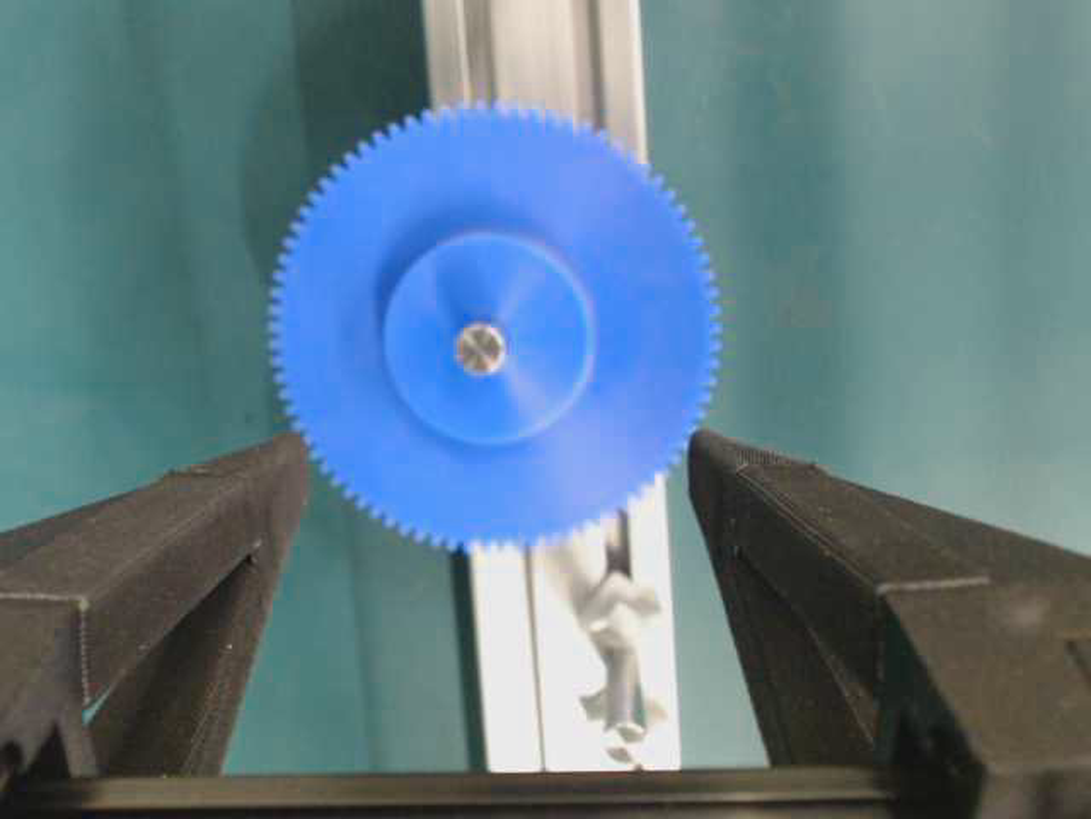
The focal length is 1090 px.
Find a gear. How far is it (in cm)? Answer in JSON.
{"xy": [369, 394], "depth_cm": 30.5}
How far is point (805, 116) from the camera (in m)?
0.338
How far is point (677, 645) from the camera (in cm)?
37.7
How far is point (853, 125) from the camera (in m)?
0.337
